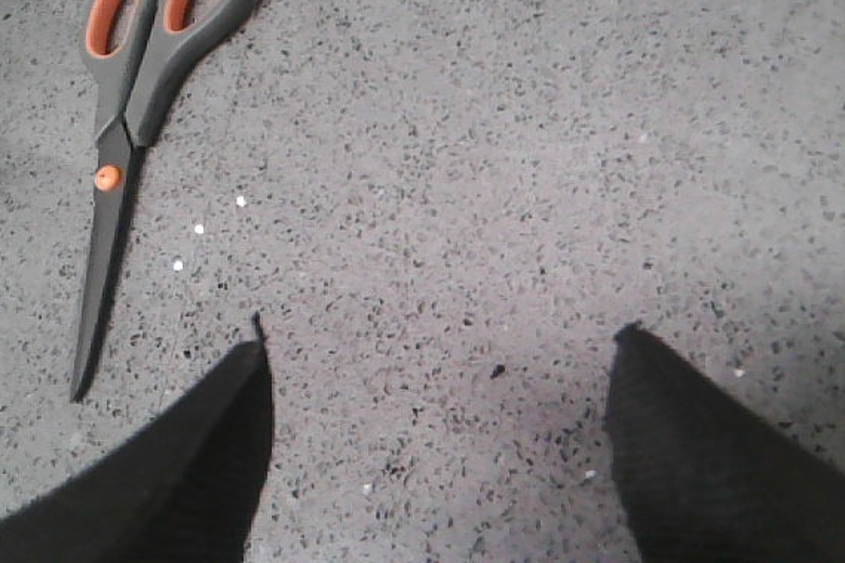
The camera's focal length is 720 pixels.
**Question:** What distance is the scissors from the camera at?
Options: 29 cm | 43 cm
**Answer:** 29 cm

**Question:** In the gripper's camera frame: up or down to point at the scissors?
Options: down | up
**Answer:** up

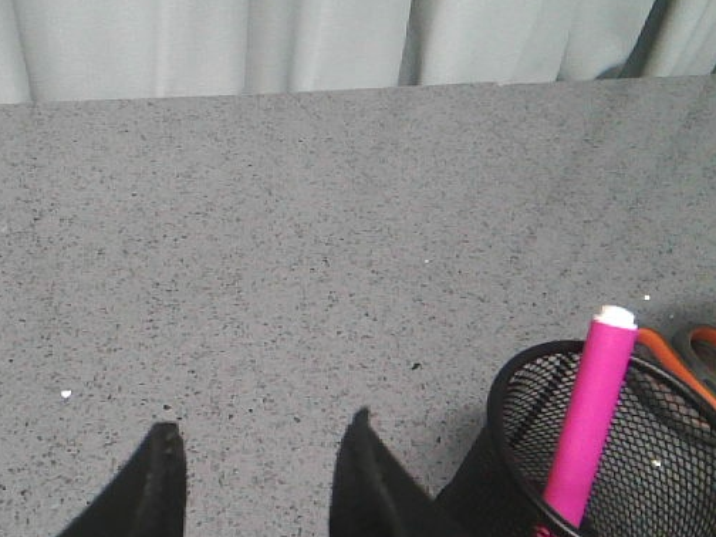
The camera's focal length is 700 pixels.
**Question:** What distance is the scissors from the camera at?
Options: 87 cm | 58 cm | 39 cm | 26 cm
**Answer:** 39 cm

